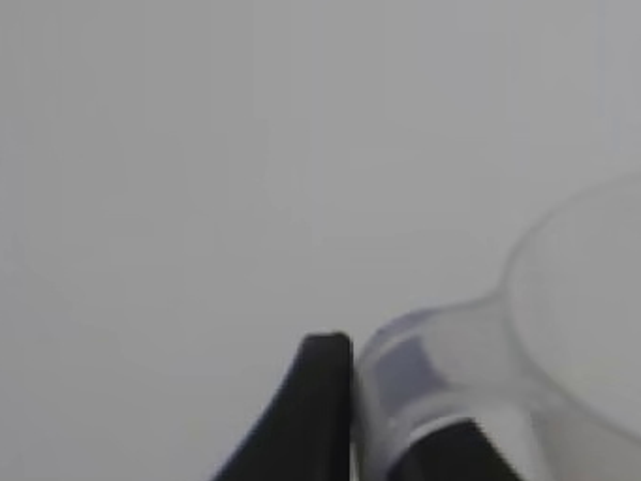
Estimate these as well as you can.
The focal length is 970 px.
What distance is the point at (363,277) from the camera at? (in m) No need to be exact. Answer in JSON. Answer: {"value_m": 0.56}
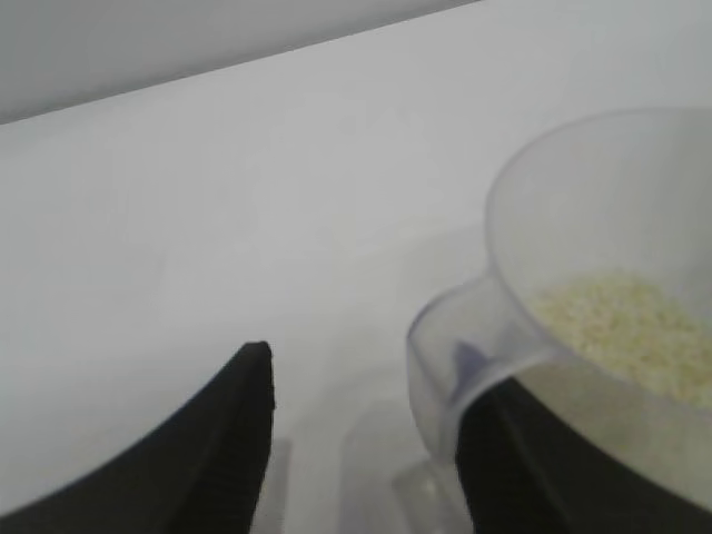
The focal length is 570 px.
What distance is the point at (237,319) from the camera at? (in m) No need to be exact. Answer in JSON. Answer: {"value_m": 0.21}
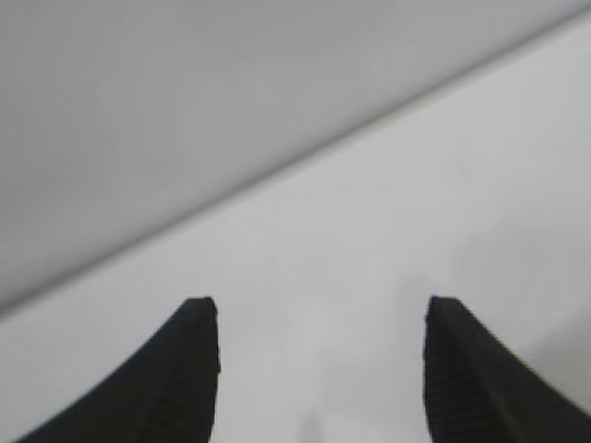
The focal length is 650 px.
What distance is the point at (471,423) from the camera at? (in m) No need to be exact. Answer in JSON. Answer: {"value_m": 0.09}
